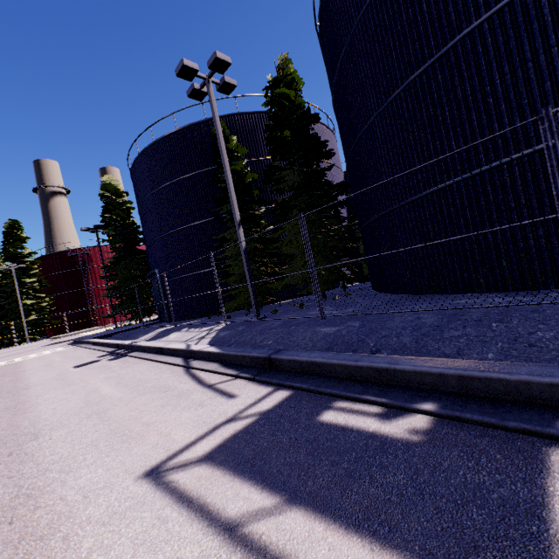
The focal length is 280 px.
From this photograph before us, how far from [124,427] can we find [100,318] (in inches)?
1813

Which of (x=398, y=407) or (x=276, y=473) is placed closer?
(x=276, y=473)

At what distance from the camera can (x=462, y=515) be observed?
1.58 meters

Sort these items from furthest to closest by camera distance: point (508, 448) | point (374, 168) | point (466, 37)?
point (374, 168)
point (466, 37)
point (508, 448)

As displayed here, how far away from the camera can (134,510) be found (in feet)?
7.09

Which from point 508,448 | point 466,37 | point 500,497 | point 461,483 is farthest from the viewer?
point 466,37

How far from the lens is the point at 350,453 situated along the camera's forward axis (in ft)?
7.52

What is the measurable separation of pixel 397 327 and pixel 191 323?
1245cm

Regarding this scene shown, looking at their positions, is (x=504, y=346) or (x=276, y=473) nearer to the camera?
(x=276, y=473)

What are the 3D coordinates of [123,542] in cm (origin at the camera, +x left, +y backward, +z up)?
(105, -188, -177)

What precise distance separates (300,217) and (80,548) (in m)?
7.50

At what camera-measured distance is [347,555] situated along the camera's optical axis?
1491 millimetres

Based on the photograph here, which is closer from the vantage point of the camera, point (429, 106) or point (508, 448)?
point (508, 448)

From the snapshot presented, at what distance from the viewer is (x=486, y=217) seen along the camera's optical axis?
22.0 feet

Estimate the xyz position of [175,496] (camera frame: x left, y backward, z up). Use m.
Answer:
(0.82, -2.22, -1.72)

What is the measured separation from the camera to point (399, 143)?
27.9ft

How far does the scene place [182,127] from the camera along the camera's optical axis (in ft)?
58.6

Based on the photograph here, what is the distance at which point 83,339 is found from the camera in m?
19.0

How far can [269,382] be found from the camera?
4.21 metres

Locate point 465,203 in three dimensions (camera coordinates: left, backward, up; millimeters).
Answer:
(-4709, -7059, 1908)

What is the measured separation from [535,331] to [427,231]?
15.2 feet

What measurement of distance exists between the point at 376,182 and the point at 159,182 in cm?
1502

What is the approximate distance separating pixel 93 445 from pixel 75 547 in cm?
172
